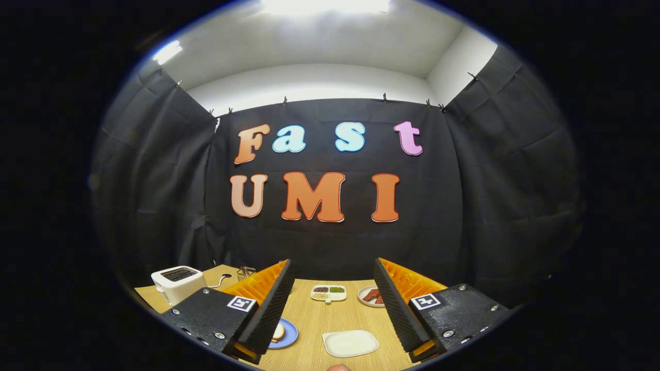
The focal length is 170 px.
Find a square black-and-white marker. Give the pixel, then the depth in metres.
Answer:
[241,303], 0.060 metres

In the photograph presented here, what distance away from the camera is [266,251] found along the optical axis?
95.1 cm

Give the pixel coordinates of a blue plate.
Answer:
(289, 335)

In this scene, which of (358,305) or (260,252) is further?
(260,252)

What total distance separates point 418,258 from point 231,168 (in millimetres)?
1450

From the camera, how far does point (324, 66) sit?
4.978ft

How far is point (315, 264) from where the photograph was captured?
888 mm

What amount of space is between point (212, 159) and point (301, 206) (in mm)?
938

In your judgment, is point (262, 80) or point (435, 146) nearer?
point (435, 146)

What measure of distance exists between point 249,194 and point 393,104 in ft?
4.265

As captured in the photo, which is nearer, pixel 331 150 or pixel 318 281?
pixel 318 281

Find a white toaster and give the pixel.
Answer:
(178, 283)

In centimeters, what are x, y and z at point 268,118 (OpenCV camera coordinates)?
(-52.7, -67.5, 115.2)

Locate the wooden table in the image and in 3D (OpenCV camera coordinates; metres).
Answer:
(350, 314), at (0.058, 0.505, 0.452)

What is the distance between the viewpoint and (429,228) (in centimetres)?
86.4

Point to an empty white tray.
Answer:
[350, 343]

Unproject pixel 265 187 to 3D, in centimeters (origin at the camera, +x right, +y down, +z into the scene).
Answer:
(-44.2, -3.7, 101.4)

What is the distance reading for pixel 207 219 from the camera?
102.0 cm

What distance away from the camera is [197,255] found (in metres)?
0.866

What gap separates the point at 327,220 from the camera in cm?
93.0

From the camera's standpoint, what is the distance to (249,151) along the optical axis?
1091 millimetres

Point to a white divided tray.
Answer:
[328,293]

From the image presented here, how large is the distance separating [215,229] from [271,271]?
4.164 feet
